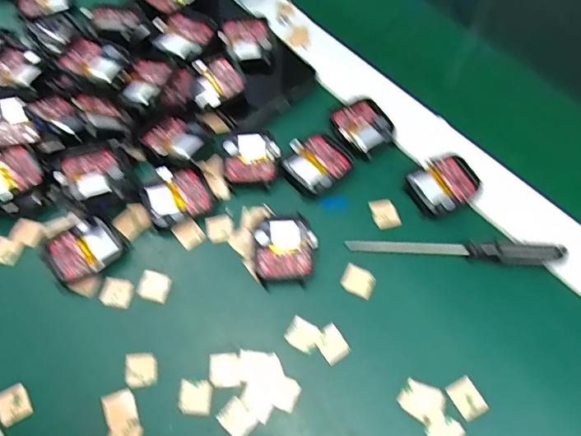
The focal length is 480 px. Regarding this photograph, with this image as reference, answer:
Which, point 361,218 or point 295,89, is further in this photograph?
point 295,89

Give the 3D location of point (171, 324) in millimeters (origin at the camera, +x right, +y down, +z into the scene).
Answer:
(-70, 63, 286)

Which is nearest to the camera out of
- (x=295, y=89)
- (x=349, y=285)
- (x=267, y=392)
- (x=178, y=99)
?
(x=267, y=392)

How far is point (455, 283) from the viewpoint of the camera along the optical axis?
0.972 feet

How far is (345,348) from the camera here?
0.918 feet

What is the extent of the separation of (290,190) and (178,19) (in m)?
0.16

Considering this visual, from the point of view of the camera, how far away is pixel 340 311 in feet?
0.95

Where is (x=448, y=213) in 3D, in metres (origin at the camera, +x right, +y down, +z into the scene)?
(0.103, -0.003, 0.316)

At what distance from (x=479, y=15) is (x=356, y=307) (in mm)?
680

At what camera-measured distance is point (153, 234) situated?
312 millimetres

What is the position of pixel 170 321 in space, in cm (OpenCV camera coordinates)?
(-7.1, 6.1, 28.7)

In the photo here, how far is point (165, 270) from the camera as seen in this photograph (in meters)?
0.30

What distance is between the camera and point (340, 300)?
11.54 inches

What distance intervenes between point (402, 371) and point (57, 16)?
368 mm

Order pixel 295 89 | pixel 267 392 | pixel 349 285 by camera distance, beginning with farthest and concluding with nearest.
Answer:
pixel 295 89, pixel 349 285, pixel 267 392

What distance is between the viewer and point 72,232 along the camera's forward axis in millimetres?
301

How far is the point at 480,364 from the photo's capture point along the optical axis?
0.906 feet

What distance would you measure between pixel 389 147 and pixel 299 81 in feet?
0.28

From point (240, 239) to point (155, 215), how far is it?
2.24 inches

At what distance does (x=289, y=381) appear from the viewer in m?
0.27

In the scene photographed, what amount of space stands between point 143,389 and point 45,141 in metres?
0.18

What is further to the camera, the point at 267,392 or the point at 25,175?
the point at 25,175
